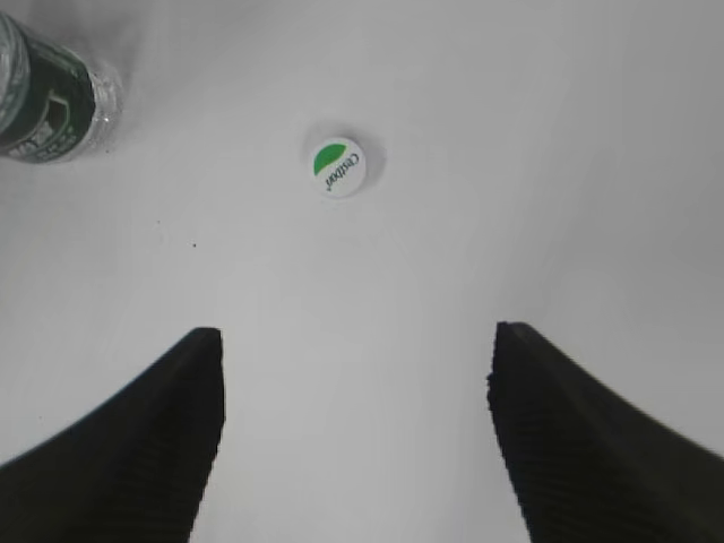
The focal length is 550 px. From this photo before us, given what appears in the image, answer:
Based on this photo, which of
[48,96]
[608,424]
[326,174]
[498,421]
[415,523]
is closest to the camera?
[608,424]

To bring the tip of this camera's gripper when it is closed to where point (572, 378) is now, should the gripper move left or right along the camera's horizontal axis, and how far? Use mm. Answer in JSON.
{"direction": "right", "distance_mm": 36}

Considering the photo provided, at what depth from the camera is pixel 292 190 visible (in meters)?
0.29

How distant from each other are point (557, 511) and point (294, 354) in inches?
8.57

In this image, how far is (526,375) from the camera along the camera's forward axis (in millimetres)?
99

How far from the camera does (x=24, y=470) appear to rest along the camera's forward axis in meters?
0.07

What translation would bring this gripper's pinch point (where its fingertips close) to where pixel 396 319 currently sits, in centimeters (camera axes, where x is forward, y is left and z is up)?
(17.2, -1.8, -1.1)

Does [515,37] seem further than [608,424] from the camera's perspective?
Yes

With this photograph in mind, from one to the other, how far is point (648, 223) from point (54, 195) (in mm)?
307

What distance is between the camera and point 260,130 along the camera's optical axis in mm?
285

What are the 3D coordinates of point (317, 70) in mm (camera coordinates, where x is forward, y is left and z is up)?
(283, 24, 92)

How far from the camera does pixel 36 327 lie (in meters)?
0.29

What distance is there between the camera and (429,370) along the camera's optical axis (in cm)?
29.5

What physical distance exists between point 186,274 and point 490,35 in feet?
0.65

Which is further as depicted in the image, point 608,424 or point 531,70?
point 531,70

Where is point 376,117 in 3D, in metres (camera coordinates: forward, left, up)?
(0.285, -0.006, 0.069)

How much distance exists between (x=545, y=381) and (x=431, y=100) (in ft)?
0.71

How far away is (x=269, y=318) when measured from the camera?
11.55 inches

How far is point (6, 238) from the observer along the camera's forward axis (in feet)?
0.95

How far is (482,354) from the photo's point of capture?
0.29 m

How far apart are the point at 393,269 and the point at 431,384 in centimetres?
6.5

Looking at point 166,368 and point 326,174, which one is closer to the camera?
point 166,368

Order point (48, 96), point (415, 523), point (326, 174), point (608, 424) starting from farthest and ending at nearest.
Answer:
1. point (415, 523)
2. point (326, 174)
3. point (48, 96)
4. point (608, 424)

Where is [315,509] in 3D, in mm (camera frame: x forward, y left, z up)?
(302, 27, -140)

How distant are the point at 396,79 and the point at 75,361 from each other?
223 mm

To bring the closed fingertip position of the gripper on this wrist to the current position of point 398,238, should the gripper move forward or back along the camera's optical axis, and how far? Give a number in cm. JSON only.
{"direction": "forward", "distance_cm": 16.9}

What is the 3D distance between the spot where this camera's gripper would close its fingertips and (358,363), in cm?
17.8
